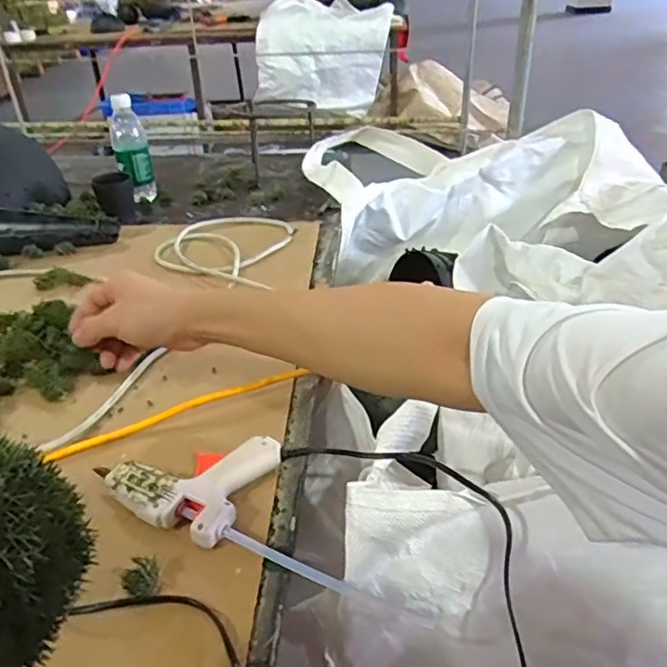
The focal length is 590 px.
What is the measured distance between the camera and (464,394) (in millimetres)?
399

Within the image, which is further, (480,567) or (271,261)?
(271,261)

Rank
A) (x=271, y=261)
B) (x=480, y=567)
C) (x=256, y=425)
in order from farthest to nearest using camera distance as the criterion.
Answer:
(x=271, y=261)
(x=256, y=425)
(x=480, y=567)

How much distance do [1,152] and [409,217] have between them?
2.568ft

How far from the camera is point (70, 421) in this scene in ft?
1.967

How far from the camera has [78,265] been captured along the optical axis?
3.003 feet

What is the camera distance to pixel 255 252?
0.942 m

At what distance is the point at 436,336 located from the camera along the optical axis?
0.392 m

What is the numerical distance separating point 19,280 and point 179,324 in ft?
1.621

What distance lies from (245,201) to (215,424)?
650 mm

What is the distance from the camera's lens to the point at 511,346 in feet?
1.162

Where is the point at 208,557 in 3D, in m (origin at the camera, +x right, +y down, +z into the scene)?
(-0.095, 0.170, 0.450)

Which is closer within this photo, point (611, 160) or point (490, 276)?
point (490, 276)

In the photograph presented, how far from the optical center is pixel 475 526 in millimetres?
441

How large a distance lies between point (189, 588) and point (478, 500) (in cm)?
21.9

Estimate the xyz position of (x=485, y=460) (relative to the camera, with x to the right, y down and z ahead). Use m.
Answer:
(0.145, 0.121, 0.569)

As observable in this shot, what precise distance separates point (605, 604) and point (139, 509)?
1.172ft

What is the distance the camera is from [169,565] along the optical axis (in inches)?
17.56

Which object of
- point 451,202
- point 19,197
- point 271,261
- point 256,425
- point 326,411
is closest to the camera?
point 256,425

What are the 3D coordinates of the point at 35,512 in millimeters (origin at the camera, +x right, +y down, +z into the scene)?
(-93, 56, 186)

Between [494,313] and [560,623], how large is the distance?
249mm

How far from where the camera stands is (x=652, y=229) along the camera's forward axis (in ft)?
2.597

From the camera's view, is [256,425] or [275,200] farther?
[275,200]
